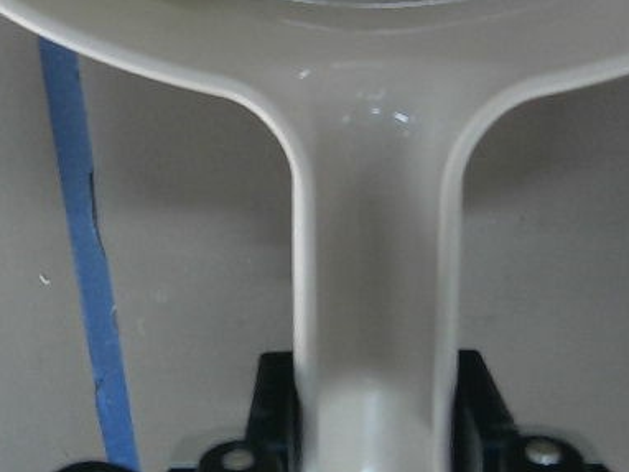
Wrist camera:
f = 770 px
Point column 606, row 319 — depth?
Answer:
0.224 m
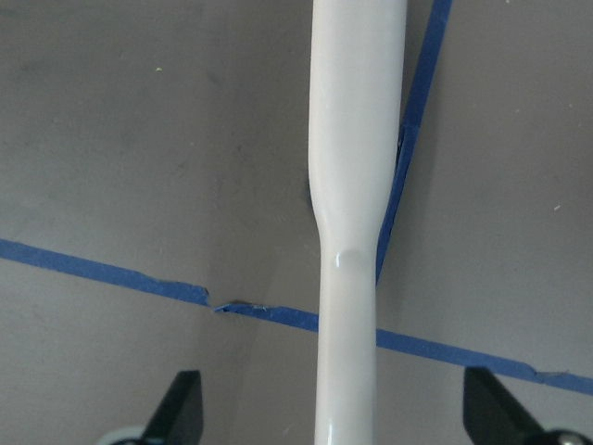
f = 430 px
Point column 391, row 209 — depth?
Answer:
0.233 m
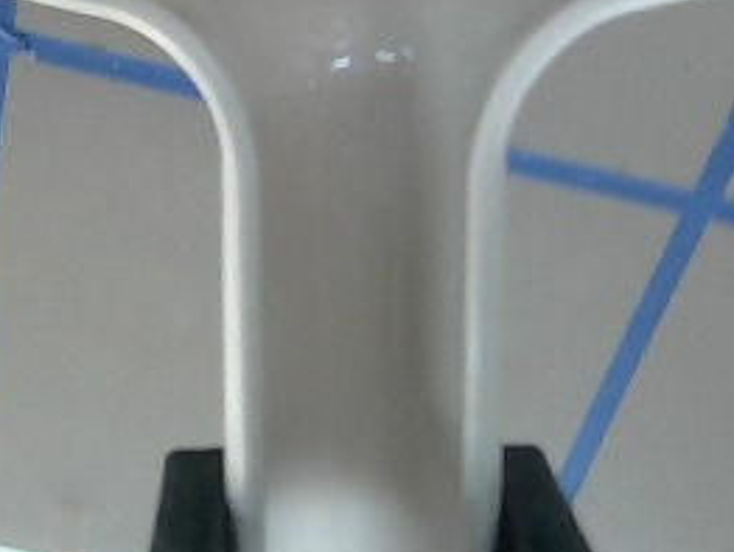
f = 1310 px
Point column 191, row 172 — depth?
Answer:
0.452 m
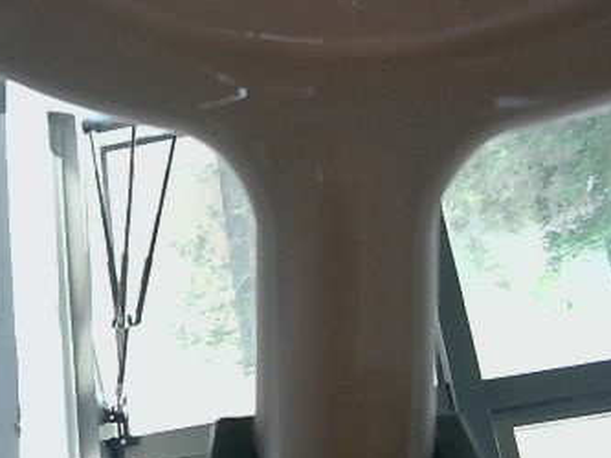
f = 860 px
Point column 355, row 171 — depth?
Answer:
0.156 m
